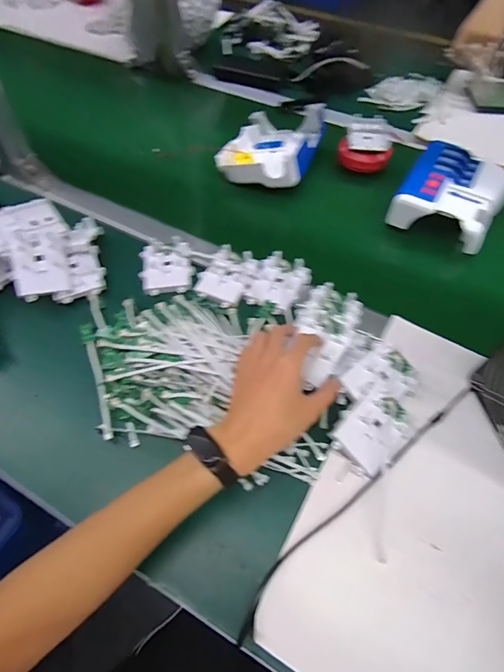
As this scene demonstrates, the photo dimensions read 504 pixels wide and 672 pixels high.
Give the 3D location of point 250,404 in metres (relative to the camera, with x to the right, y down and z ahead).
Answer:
(-0.001, 0.064, 0.362)

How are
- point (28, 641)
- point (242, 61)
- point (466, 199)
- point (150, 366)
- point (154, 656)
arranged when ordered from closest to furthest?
point (28, 641) < point (150, 366) < point (154, 656) < point (466, 199) < point (242, 61)

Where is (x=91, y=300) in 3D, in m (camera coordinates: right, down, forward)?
(-0.213, -0.047, 0.516)

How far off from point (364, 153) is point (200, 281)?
364mm

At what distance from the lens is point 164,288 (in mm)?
529

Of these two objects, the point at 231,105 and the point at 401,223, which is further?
the point at 231,105

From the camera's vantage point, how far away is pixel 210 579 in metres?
0.359

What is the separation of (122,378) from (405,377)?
32.3 cm

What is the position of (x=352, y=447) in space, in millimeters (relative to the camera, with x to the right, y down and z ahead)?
(104, 115, 403)

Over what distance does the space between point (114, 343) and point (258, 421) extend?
0.227 m

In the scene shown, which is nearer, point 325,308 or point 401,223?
point 325,308

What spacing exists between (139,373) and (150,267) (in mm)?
171

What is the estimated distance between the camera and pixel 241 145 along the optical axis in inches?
26.62

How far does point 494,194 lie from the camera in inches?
22.85

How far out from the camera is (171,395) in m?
0.433

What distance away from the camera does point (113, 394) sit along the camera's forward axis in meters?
0.443

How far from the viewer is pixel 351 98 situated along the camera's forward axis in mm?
801

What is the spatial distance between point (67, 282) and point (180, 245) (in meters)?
0.160

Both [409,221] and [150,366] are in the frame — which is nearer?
[150,366]

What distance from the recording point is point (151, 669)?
48.4 centimetres

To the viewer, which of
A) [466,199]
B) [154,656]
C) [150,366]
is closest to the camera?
[150,366]

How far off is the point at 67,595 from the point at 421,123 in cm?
88.5

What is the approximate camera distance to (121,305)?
51.2cm
